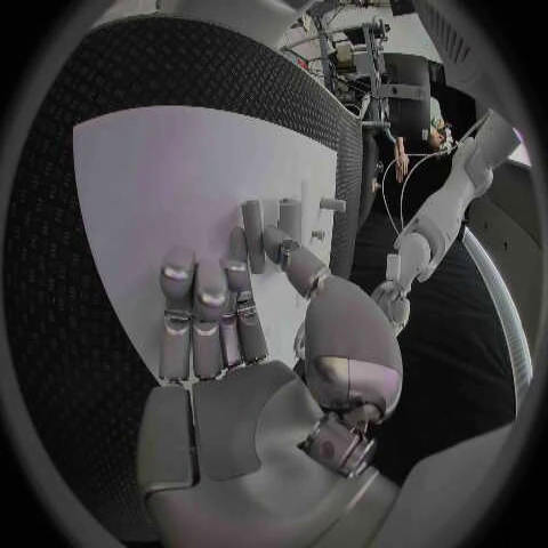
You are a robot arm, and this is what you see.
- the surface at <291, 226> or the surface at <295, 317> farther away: surface at <295, 317>
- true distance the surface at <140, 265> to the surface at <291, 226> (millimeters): 133
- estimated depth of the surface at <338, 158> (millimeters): 297
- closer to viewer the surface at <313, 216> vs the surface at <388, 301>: surface at <313, 216>
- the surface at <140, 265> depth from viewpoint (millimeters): 80
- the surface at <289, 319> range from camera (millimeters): 262
